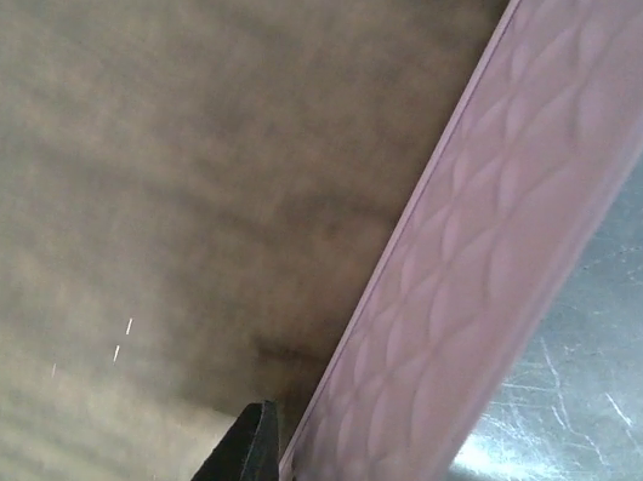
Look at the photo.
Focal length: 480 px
Straight-line distance, point <243, 7> to the tray wall at <487, 265>?
A) 0.109 meters
B) 0.060 meters
B
Straight-line distance, point <478, 456> to point <176, 469>?
A) 0.019 meters
B) 0.066 meters
C) 0.028 meters
D) 0.043 meters
B
Straight-line distance, point <415, 342> to point <630, 149>?
A) 0.008 meters
B) 0.035 meters
C) 0.074 meters
D) 0.016 meters
B
Straight-line distance, point <442, 221> to point <78, 479>?
A) 0.205 meters
B) 0.304 meters
C) 0.138 meters
D) 0.093 meters
D
Let me know the depth of the tray wall at <487, 265>.
A) 0.059 meters
B) 0.123 meters
A
Compare the depth of point <630, 149> and point <176, 469>; which is closer to the camera?
A) point <630, 149>
B) point <176, 469>
A
Can you tell me which is farther away, point <442, 221> or point <478, 456>?
A) point <478, 456>
B) point <442, 221>
A
Find the distance between point <243, 7> and the camera.
A) 0.024 meters
B) 0.083 meters
C) 0.045 meters
B
